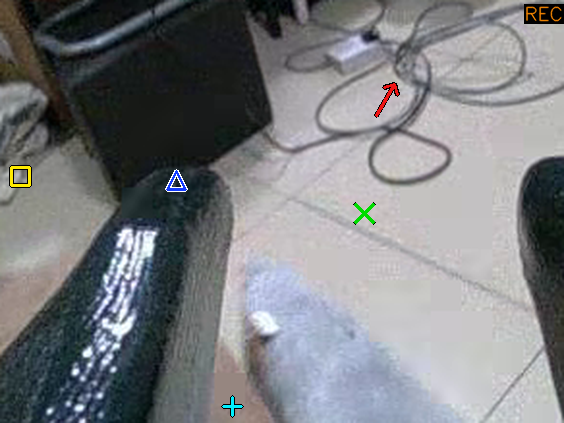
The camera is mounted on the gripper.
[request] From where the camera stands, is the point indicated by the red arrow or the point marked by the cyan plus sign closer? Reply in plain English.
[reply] The point marked by the cyan plus sign is the nearer one.
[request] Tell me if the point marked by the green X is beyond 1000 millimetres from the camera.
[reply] Yes.
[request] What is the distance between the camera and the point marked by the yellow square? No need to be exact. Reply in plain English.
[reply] About 1673 millimetres from the camera.
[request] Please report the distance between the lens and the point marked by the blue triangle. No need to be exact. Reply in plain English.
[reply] The depth is 95 millimetres.
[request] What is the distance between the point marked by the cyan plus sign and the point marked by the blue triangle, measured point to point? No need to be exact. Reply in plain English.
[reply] Approximately 586 millimetres.
